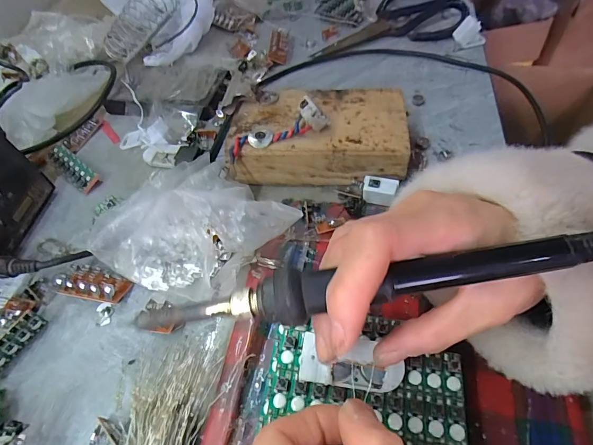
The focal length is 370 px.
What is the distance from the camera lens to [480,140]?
0.339 m

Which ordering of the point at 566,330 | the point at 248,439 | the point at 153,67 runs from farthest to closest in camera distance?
the point at 153,67, the point at 248,439, the point at 566,330

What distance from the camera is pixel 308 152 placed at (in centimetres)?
28.6

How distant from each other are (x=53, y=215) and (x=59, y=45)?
0.262 meters

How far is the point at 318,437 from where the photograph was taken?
0.475 feet

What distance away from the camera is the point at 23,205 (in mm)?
301

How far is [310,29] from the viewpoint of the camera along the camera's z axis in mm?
489

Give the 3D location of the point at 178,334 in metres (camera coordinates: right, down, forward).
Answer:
(-0.077, 0.073, 0.245)

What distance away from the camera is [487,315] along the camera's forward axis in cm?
15.8

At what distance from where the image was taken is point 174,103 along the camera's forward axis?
374 millimetres

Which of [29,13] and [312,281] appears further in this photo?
[29,13]

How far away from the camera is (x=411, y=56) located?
0.420 m

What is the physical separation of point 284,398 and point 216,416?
1.92 inches

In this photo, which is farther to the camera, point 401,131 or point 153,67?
point 153,67

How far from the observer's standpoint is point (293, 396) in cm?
18.9

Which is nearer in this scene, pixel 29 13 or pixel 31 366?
pixel 31 366

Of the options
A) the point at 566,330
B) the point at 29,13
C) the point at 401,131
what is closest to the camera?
the point at 566,330

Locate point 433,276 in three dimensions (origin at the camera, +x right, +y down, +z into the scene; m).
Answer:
(0.053, 0.021, 0.144)

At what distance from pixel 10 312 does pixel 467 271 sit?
27.5 centimetres

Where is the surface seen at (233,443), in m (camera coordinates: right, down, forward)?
(-0.034, 0.120, 0.204)

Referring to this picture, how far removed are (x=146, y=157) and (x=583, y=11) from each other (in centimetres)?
169.1

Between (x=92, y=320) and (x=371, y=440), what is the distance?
8.21 inches

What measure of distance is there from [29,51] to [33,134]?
208mm
